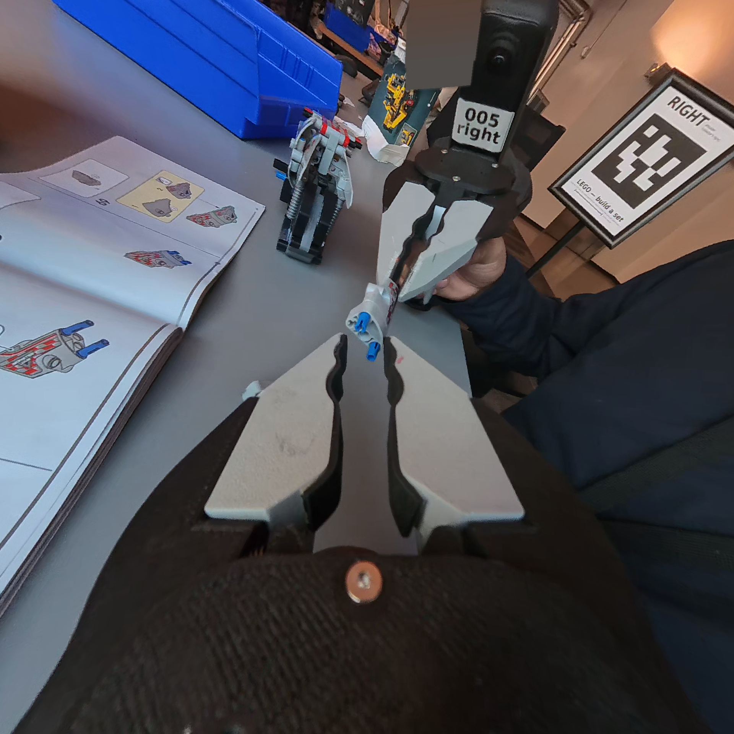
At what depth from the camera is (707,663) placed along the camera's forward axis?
0.146m

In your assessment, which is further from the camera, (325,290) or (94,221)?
(325,290)

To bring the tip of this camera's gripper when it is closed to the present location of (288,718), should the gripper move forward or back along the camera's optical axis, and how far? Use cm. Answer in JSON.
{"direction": "back", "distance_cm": 11.5}

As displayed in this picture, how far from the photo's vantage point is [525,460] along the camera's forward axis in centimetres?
7.5

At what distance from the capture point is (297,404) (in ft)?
0.301

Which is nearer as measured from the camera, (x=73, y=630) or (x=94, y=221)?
(x=73, y=630)

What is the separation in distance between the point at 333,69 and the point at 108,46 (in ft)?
0.913

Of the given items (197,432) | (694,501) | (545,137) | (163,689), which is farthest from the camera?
(545,137)

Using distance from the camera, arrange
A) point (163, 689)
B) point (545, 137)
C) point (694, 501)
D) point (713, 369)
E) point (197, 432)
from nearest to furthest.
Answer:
1. point (163, 689)
2. point (197, 432)
3. point (694, 501)
4. point (713, 369)
5. point (545, 137)

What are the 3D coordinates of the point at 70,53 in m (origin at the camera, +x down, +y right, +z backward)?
(-0.321, -0.303, -0.315)

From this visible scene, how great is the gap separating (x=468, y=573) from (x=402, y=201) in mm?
211

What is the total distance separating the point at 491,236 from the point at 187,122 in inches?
14.45

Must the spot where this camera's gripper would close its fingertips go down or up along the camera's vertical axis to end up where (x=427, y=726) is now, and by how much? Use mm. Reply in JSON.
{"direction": "down", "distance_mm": 58}

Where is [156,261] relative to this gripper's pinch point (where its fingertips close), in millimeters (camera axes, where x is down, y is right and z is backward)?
(-49, -128, -35)

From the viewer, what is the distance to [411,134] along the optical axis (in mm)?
697

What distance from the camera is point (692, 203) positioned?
3.608 m

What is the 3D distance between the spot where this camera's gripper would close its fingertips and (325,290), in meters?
0.139

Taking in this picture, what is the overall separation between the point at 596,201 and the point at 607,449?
87.6 cm

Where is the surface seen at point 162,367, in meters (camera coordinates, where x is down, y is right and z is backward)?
(0.000, -0.109, -0.164)

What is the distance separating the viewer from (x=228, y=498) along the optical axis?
66mm

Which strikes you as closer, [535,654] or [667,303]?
[535,654]

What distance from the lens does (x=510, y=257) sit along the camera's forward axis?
310 mm

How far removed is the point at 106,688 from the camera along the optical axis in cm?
4.0

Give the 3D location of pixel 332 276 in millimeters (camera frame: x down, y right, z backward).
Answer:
(-87, -33, -294)

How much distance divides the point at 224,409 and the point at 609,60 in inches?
250.17

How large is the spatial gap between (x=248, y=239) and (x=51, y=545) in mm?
236

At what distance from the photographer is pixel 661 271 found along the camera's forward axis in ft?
0.980
